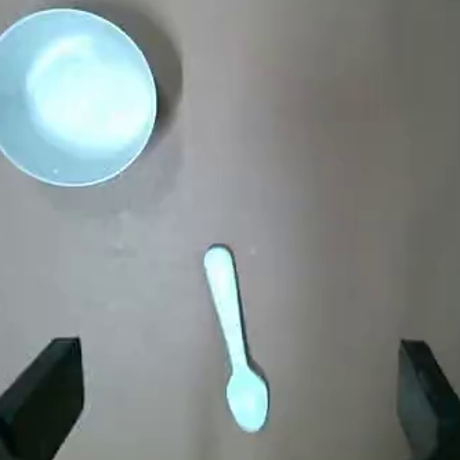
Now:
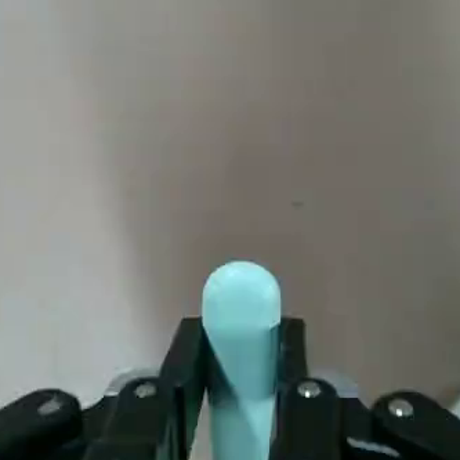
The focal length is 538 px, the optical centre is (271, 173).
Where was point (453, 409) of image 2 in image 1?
out of view
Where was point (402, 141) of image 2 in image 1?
out of view
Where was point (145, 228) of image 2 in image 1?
[420, 45]
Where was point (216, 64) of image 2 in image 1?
out of view
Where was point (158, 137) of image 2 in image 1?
out of view
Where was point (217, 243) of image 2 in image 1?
out of view
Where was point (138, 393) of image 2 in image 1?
on the gripper
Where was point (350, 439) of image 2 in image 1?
on the gripper
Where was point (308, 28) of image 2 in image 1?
out of view
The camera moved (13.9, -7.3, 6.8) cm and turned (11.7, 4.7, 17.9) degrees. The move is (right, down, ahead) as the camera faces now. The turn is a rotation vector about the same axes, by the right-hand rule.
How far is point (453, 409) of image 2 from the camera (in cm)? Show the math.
Match in image 1: out of view, so can't triangulate
Depth: about 36.8 cm
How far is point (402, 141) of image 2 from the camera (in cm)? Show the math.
Match in image 1: out of view, so can't triangulate
Depth: about 37.4 cm
